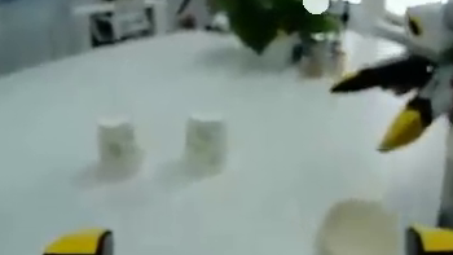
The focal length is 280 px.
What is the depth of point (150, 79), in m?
0.704
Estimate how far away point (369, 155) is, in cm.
46.0
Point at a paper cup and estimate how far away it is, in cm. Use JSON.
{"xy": [357, 240], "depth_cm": 18.3}
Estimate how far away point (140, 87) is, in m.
0.651
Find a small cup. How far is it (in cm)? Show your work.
Position in the image: (205, 153)
Edge pixels: (185, 143), (225, 143)
Span in the image = 225 - 185 = 40 px
Physical span ≈ 5.7 cm
Depth = focal length × physical span / span in the image = 280 × 5.7 / 40 = 39.9 cm
